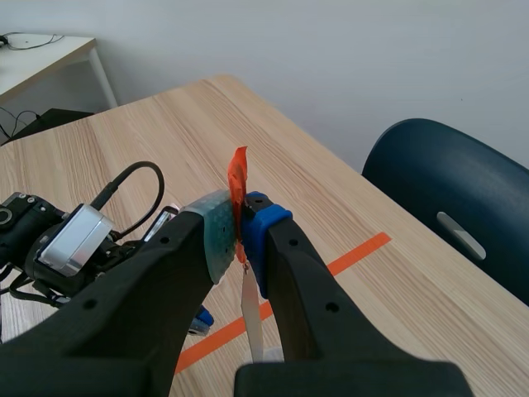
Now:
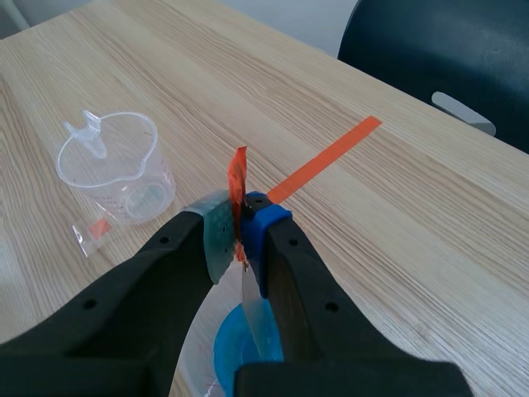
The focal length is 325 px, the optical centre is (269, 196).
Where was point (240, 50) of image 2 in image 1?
[286, 155]
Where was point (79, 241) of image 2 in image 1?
hidden
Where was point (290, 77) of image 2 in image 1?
[323, 186]
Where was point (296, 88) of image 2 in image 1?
[327, 196]
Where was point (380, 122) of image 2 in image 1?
[390, 239]
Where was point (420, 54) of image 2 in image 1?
[430, 181]
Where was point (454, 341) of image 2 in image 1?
out of view
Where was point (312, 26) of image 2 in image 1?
[347, 122]
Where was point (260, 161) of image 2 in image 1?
hidden
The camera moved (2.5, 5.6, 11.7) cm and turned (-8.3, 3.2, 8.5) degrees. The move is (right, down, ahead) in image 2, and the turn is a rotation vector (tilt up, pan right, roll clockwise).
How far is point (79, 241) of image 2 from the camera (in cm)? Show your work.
In image 1: hidden, so can't triangulate
Depth ~ 34.0 cm
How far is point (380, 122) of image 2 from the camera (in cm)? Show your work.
In image 1: (390, 239)
Lens distortion: small
With the camera's turn undone = (390, 239) rotated by (8.3, -3.2, -8.5) degrees = (371, 175)
Shift in y = 175 - 122 = 53 px
Pixels from centre = 175 - 196 = -21 px
Depth = (focal length * move down - pixels from centre * move ahead) / shift = (325 * 5.6 - (-21) * 11.7) / 53 = (1820 - (-245.7)) / 53 = 2065.7 / 53 = 39.0 cm
